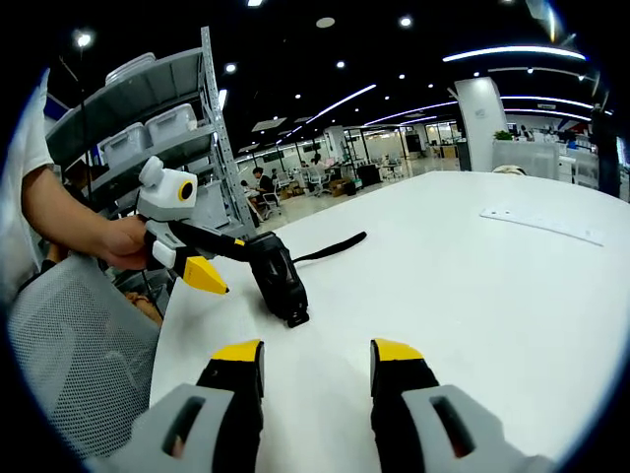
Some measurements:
How far does the surface at column 164, row 380 lie from the point of view of this shot (cm)? Leave out the unit.
Answer:
15
What's the spatial distance between the surface at column 164, row 380 and the surface at column 337, row 65 (cm)? Leave out the unit.
Answer:
385
Is the surface at column 243, row 335 or is the surface at column 337, row 65 the farther one from the camera?
Answer:
surface at column 337, row 65
Which of the surface at column 220, row 173 and the surface at column 313, row 132 is at the greater distance from the camera?
Answer:
surface at column 313, row 132
what depth is the surface at column 266, row 149 at
Answer in cm. Leave out the unit.
Answer:
522
What's the depth to the surface at column 345, row 350 (cm)? Leave out the unit.
Answer:
16
